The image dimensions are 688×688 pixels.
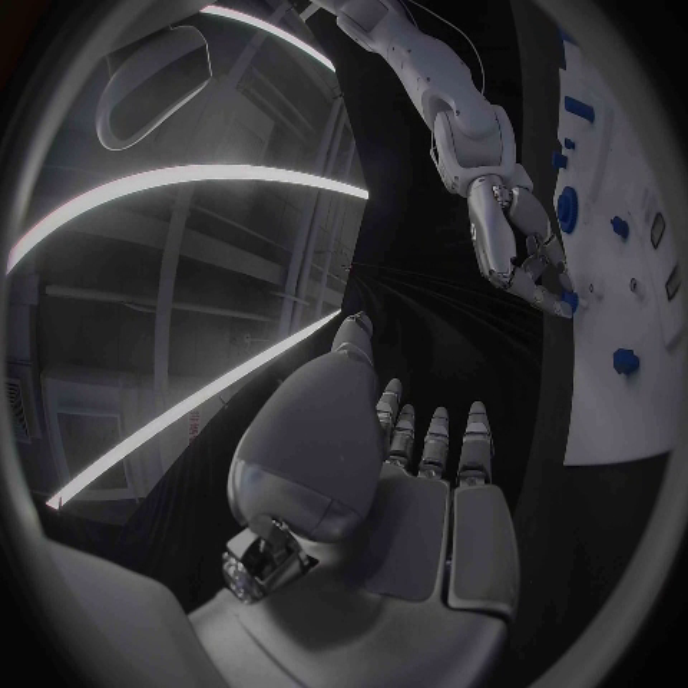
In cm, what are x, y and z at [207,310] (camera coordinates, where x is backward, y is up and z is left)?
(-176.1, 29.4, 147.9)

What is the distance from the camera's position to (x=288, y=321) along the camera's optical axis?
8.404ft

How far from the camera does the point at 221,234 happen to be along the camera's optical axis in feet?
5.880

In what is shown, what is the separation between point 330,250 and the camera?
3.119 meters

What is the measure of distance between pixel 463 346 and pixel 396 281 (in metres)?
0.554

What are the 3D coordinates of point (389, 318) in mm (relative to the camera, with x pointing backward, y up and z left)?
(-1008, 109, -216)

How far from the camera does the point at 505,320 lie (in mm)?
719

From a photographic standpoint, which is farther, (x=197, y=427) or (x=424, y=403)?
(x=197, y=427)

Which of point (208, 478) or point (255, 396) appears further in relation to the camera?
point (255, 396)

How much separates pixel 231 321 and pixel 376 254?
188.7 centimetres

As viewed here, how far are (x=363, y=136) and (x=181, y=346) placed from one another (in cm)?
236.7

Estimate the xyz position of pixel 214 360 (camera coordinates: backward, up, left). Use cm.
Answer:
(-209.1, -15.1, 162.9)

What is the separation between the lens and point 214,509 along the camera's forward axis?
1.660 feet

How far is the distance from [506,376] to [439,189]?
40.04 inches

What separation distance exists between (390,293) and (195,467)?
1180mm

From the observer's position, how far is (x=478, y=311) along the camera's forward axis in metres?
0.782

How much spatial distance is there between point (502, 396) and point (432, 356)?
0.308 meters

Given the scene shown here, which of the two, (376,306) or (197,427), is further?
(197,427)

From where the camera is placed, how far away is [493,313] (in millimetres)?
766

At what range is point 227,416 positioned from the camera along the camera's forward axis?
77.9cm

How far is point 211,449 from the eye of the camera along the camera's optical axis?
0.661 metres

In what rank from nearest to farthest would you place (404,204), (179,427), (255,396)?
(255,396)
(404,204)
(179,427)

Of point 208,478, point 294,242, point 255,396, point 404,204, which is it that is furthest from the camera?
point 294,242
